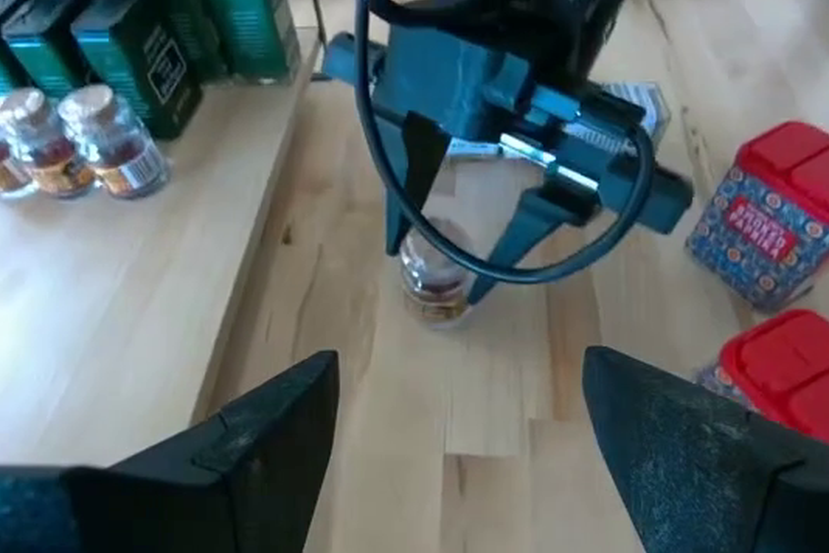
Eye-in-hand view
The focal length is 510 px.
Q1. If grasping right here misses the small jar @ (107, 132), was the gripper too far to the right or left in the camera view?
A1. Right

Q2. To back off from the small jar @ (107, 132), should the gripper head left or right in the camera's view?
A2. Right

